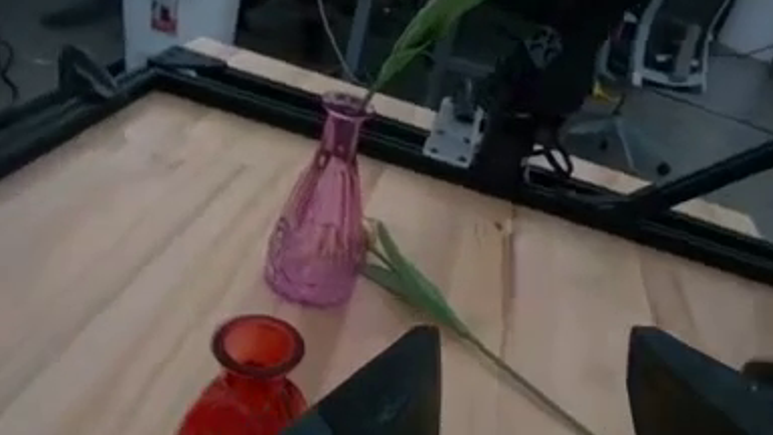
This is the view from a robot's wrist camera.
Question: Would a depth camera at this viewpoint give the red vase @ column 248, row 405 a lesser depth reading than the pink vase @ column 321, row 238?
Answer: yes

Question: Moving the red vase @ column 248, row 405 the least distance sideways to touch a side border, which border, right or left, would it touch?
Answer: left

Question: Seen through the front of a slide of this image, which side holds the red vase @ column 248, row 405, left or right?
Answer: left

